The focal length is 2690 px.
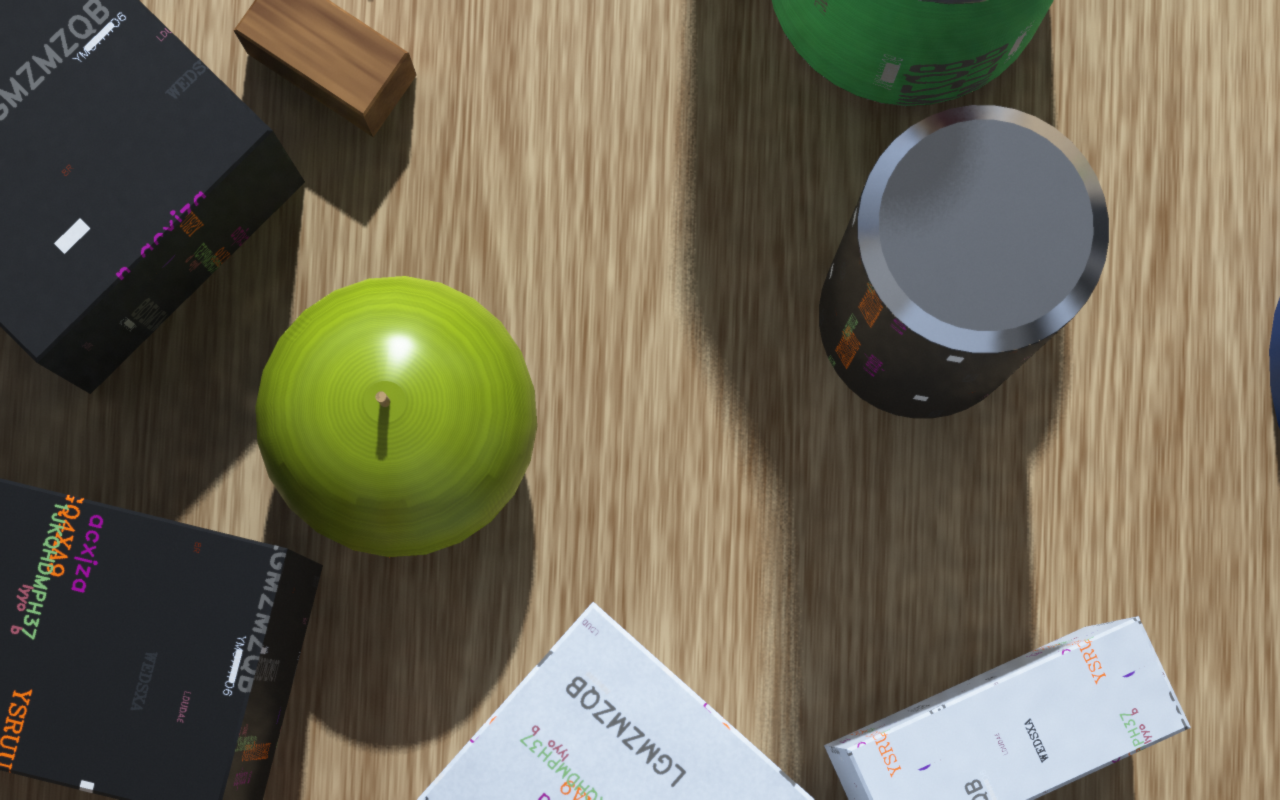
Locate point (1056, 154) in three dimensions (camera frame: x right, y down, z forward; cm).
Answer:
(8.7, -5.1, 56.4)

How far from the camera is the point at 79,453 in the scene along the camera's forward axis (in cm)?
69.2

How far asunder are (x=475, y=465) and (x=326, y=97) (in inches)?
4.44

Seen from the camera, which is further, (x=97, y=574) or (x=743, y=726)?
(x=743, y=726)

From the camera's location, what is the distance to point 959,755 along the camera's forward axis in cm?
60.7

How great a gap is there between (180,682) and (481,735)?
0.150 meters

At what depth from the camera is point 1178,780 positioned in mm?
682

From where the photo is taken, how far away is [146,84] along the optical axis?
2.095 feet

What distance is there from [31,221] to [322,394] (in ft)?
0.263

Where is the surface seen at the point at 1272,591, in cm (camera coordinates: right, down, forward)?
(16.1, 4.9, 68.8)

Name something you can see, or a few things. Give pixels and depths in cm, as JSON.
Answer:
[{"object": "box", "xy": [1020, 724], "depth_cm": 60.8}]

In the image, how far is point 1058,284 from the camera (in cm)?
56.1

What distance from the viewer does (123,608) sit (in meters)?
0.616

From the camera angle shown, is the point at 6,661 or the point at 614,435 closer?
the point at 6,661

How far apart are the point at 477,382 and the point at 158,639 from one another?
95 mm

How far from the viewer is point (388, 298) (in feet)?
2.108

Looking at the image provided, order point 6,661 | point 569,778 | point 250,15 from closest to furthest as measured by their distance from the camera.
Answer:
point 569,778 → point 6,661 → point 250,15

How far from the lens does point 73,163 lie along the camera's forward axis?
0.636 m
